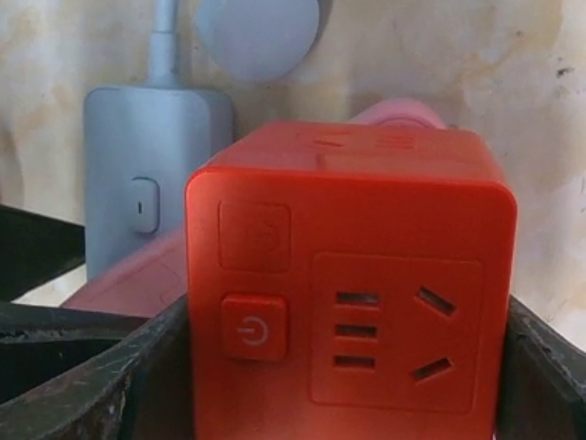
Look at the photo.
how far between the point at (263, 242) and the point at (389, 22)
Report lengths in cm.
11.5 cm
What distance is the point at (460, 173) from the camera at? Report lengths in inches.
4.5 in
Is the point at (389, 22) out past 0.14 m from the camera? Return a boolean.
True
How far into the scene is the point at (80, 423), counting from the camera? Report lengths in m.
0.082 m
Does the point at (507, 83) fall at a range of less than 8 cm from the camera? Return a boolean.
False
